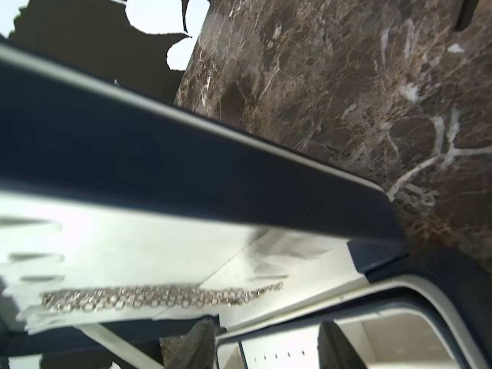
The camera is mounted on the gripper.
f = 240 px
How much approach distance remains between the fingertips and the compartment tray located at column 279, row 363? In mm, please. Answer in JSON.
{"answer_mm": 43}
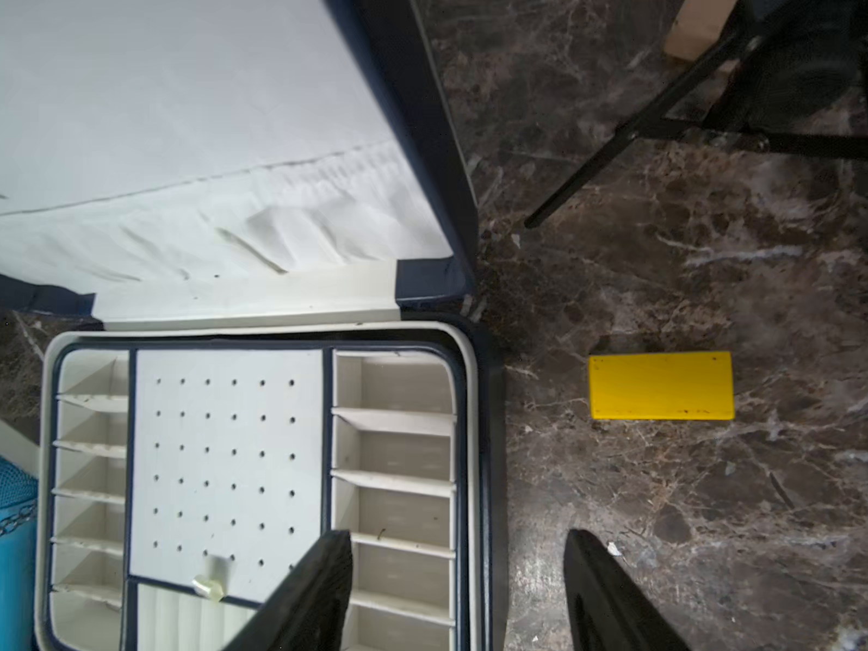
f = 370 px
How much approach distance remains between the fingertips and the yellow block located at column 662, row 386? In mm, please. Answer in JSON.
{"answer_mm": 80}
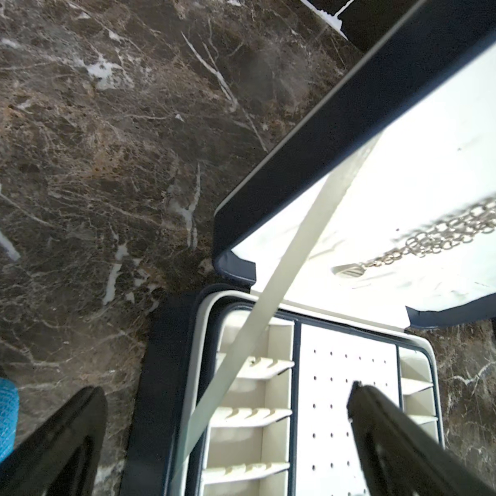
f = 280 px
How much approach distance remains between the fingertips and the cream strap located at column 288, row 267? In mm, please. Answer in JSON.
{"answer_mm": 17}
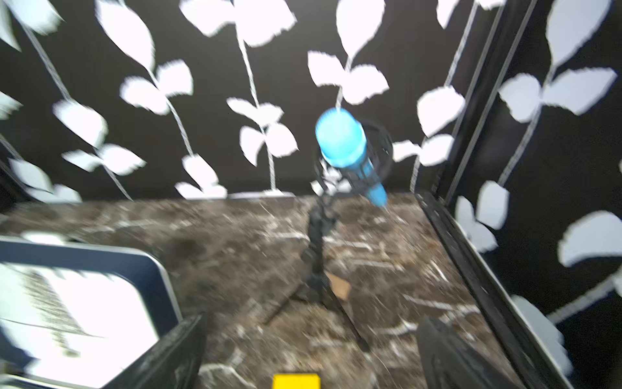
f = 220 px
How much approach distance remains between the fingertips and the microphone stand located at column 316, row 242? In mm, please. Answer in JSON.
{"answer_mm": 152}
